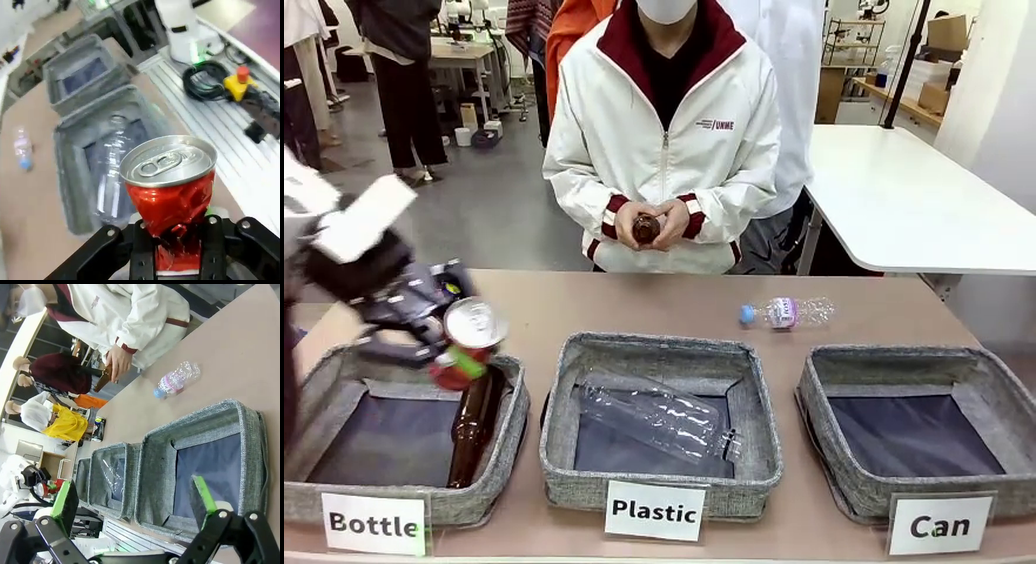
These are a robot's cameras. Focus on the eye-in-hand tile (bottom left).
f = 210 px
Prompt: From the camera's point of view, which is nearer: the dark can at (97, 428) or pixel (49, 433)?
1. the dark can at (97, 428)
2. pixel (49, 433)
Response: 1. the dark can at (97, 428)

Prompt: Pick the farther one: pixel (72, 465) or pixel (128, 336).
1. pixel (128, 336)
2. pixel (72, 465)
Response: 2. pixel (72, 465)

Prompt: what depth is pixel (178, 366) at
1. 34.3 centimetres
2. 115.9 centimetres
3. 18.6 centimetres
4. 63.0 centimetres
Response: 4. 63.0 centimetres

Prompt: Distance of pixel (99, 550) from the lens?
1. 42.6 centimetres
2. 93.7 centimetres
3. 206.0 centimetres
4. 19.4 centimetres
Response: 2. 93.7 centimetres

